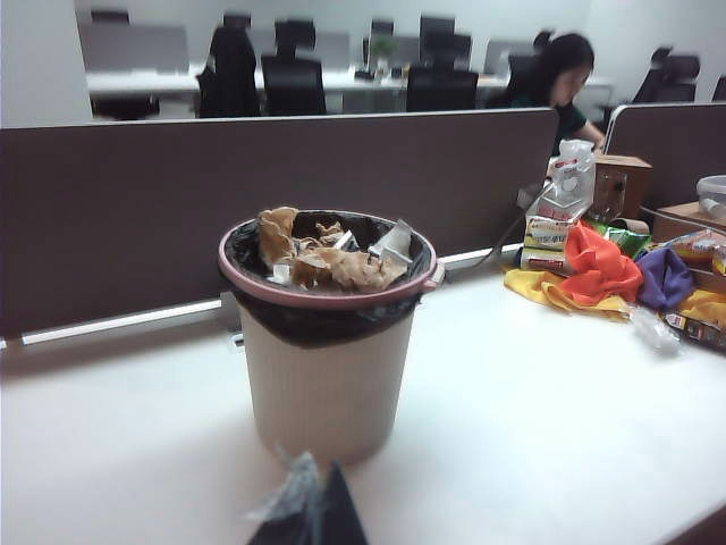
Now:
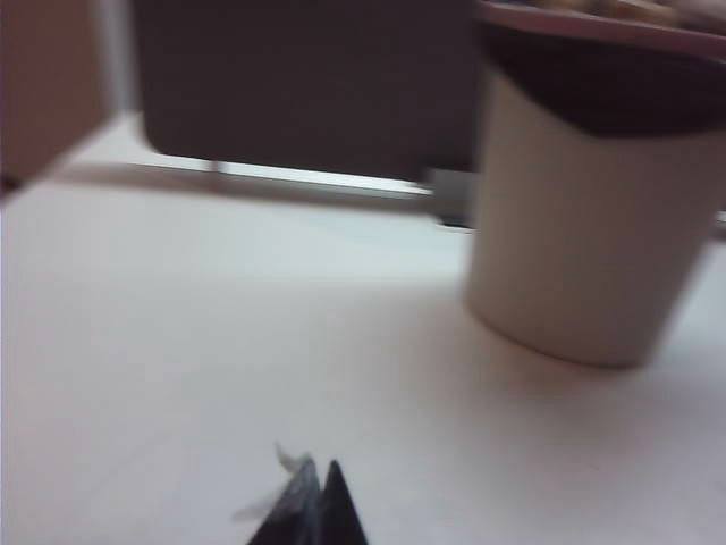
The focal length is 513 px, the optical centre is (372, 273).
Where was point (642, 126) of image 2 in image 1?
[327, 342]
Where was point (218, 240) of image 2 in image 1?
[38, 439]
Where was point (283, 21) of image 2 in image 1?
[47, 213]
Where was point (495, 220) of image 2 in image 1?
[261, 388]
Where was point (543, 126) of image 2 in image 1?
[271, 339]
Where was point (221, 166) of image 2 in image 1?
[19, 337]
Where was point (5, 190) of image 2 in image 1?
out of view
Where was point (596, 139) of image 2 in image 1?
[304, 348]
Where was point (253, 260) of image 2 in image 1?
[76, 452]
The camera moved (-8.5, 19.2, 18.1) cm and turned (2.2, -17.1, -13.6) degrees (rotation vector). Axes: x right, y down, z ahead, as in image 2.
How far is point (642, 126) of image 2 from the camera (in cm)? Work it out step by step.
Same point in image 1: (327, 342)
Lens distortion: small
With the camera's turn undone = (327, 342) rotated by (-2.2, 17.1, 13.6) degrees = (463, 369)
Shift in y = 369 - 126 = 243 px
Pixels from centre = 369 - 273 = 96 px
Depth = (focal length · move down - pixels from centre · move ahead) / shift = (513 · 19.2 - 96 · 18.1) / 243 = (9849.6 - 1737.6) / 243 = 8112 / 243 = 33.4 cm
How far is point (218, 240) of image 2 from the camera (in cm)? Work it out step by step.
Same point in image 1: (38, 439)
Lens distortion: small
With the camera's turn undone = (38, 439) rotated by (-2.2, 17.1, 13.6) degrees = (196, 380)
Shift in y = 380 - 240 = 140 px
Pixels from centre = 380 - 273 = 107 px
Depth = (focal length · move down - pixels from centre · move ahead) / shift = (513 · 19.2 - 107 · 18.1) / 140 = (9849.6 - 1936.7) / 140 = 7912.9 / 140 = 56.5 cm
